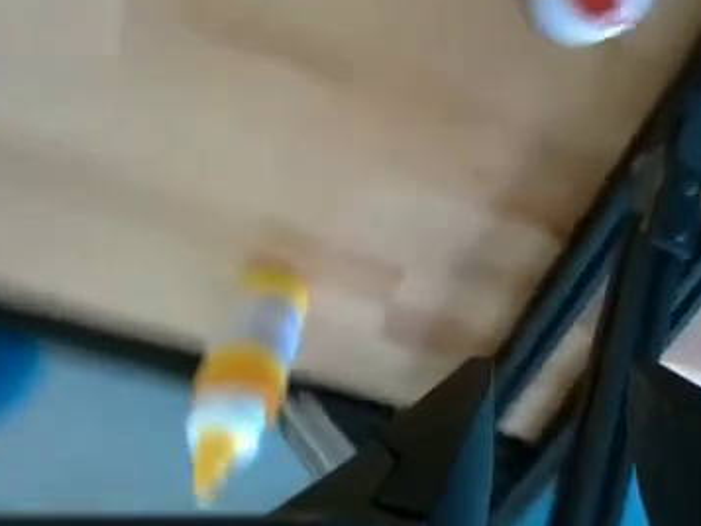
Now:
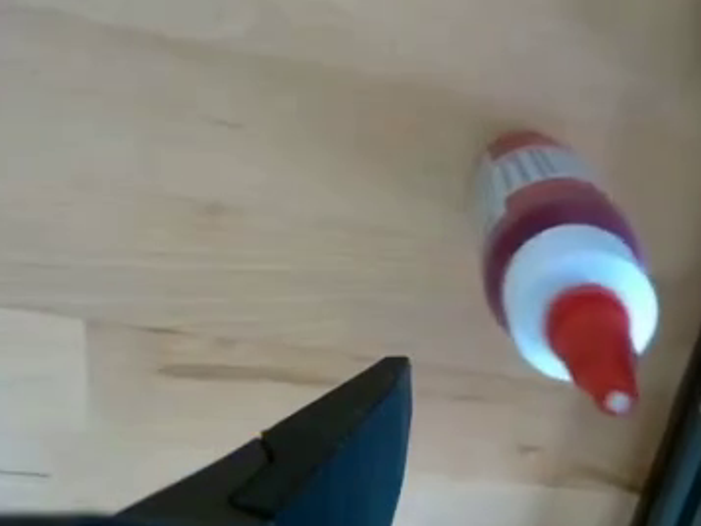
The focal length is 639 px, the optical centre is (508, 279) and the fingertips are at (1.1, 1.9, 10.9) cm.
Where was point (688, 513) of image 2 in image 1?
[598, 257]
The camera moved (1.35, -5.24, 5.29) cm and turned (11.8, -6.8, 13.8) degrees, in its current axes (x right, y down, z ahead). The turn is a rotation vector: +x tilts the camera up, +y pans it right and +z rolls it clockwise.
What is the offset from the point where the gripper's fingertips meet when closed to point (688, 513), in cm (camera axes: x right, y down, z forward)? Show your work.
In image 1: (598, 257)
Lens distortion: small
With the camera's turn undone = (598, 257) rotated by (-11.8, 6.8, -13.8) degrees = (686, 358)
Disparity in y = 358 - 513 = -155 px
Pixels from centre = 358 - 279 = 79 px
Depth = (focal length × move down - pixels from centre × move ahead) / disparity = (639 × (-5.24) - 79 × 5.29) / (-155) = (-3348.36 - 417.91) / (-155) = -3766.27 / (-155) = 24.3 cm
Right of the camera = (x - centre x) × depth / focal length = (688 - 508) × 24.3 / 639 = 6.8 cm
Down from the camera = (y - centre y) × depth / focal length = (513 - 279) × 24.3 / 639 = 8.9 cm
Offset = (right, down, depth) - fingertips = (6.8, 8.9, 24.3) - (1.1, 1.9, 10.9) = (5.7, 7.0, 13.4) cm
Would closing now pinch that exact spot? no
